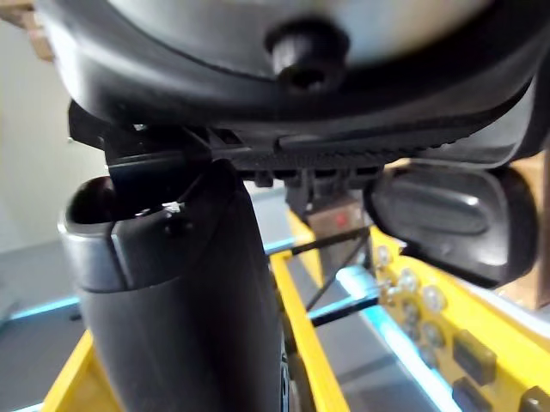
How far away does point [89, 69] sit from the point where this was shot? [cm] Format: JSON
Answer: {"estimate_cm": 5.3}
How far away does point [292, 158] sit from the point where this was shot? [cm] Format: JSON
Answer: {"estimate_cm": 8.0}
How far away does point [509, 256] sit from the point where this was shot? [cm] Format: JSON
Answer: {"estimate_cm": 27.6}
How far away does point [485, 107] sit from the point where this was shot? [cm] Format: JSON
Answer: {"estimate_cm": 6.1}
